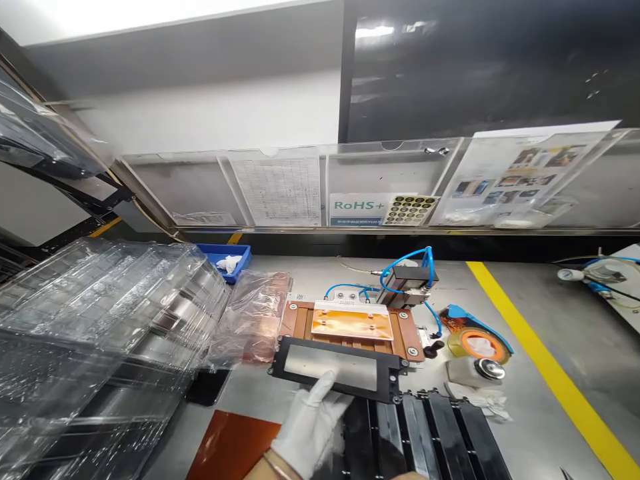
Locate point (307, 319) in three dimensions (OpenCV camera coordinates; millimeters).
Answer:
(-32, 255, 509)

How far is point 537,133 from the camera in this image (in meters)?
0.417

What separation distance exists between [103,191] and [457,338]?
0.950m

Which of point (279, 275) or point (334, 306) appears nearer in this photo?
point (334, 306)

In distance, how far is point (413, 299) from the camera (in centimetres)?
49.5

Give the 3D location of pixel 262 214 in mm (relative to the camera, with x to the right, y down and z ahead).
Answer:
(-173, -100, 618)

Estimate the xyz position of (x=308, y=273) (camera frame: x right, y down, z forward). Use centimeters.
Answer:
(-4.3, 15.2, 72.6)

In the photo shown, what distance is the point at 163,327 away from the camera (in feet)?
1.213

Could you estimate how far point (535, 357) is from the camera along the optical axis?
1.780ft

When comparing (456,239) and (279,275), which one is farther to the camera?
(456,239)

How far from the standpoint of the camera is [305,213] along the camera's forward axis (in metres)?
0.607

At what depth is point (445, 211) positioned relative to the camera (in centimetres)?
57.0

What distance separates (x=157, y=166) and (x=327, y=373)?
70.1 centimetres

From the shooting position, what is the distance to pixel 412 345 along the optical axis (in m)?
0.461

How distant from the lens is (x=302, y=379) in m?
0.341

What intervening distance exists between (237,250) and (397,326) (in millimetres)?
575

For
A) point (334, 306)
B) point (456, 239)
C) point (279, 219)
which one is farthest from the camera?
point (456, 239)

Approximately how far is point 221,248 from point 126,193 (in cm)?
35.4

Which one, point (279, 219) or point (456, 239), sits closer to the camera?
point (279, 219)

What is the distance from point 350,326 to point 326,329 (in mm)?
52

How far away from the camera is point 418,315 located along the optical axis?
1.856 ft

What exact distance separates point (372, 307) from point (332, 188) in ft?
1.300

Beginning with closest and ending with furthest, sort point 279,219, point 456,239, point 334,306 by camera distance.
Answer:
point 334,306 < point 279,219 < point 456,239
